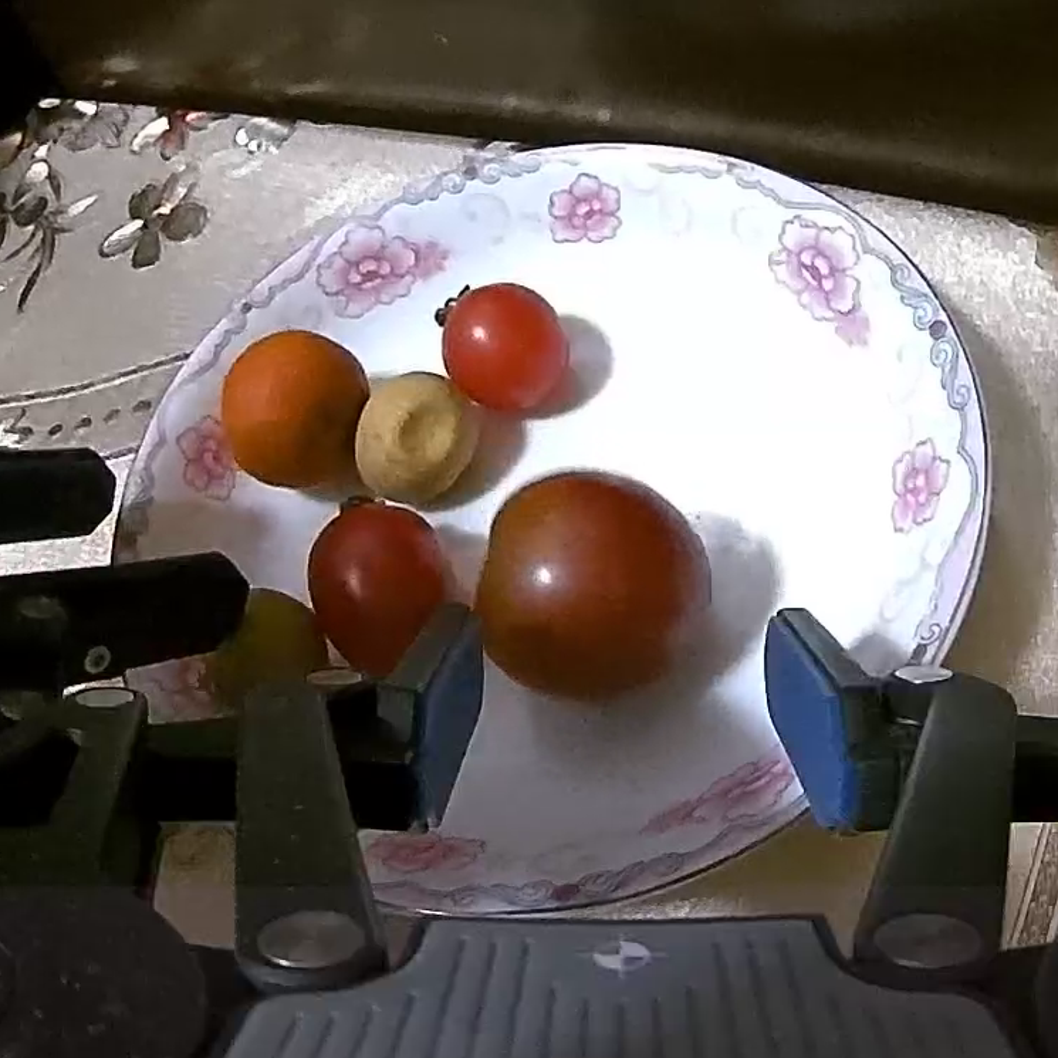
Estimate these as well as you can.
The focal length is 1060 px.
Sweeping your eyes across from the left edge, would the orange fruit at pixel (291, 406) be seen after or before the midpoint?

before

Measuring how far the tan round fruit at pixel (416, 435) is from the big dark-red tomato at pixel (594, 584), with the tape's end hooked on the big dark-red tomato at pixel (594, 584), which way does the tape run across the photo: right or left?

left

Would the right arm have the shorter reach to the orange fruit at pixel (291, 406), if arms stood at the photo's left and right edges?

no

